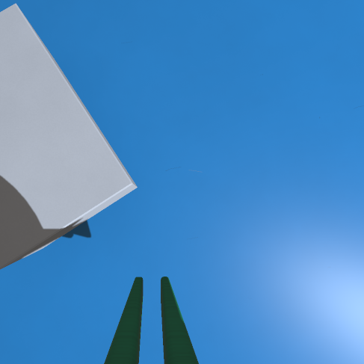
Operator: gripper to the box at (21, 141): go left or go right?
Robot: It's left for the box at (21, 141).
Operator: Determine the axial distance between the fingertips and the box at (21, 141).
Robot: That'd be 1.5 cm.
